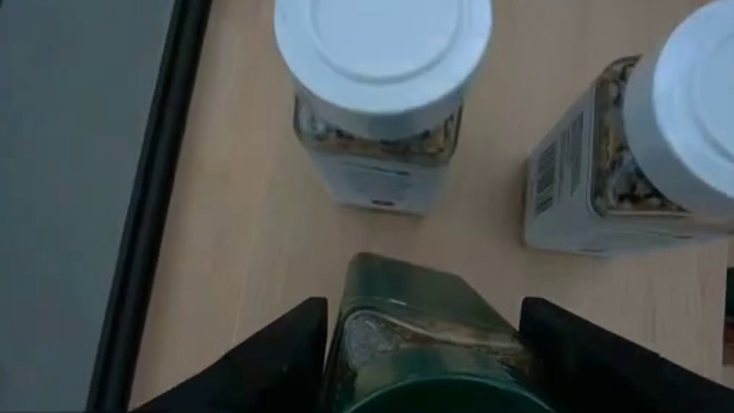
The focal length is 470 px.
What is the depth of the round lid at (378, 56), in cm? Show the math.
Actual size ≈ 3.9 cm
Opposite edges: (282, 56), (482, 56)
Size in pixels = 482 - 282 = 200 px
Depth = focal length * actual size / size in pixels = 470 * 3.9 / 200 = 9.2 cm
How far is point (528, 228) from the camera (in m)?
0.18
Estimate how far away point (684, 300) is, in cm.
18.4
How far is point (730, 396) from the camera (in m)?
0.06
